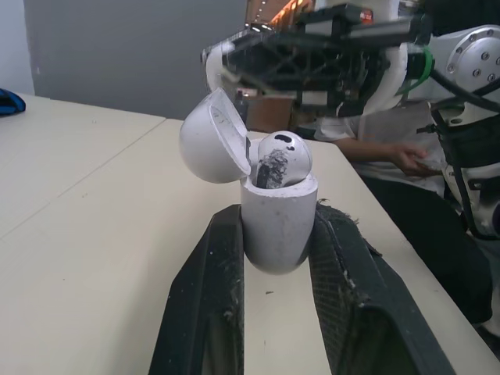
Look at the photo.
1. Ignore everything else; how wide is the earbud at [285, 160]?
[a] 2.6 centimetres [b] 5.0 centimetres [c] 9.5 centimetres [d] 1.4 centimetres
[d]
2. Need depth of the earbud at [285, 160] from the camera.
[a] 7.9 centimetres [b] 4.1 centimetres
[a]
